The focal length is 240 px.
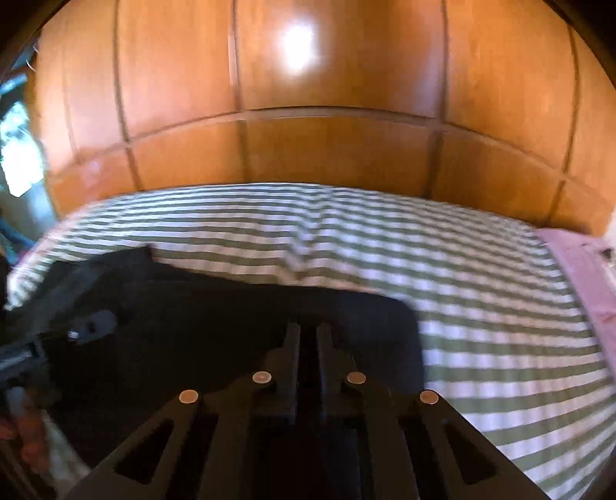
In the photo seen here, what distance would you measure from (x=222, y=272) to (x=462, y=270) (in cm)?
29.4

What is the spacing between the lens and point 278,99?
0.371m

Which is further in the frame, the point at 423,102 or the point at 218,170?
the point at 218,170

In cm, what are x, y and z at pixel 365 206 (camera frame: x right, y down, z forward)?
(9.8, -9.8, 37.8)

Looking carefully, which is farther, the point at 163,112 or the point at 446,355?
the point at 163,112

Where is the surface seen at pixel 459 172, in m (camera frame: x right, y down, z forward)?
(0.307, -0.188, 0.383)

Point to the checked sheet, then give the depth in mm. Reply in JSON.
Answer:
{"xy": [462, 289], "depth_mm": 232}

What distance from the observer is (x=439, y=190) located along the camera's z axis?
0.422 meters

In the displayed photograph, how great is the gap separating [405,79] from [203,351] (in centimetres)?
48.1

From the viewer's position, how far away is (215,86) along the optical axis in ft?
1.181

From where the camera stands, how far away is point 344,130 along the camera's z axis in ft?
1.282

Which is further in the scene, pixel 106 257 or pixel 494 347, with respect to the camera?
pixel 106 257

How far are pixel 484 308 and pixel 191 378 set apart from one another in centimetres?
28.6

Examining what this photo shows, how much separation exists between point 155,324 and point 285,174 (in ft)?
1.332

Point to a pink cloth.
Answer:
(578,269)

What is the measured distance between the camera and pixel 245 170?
0.485 metres

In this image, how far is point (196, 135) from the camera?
44.0 cm

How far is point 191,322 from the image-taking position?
0.158 m

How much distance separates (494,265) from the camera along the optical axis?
26.3 cm
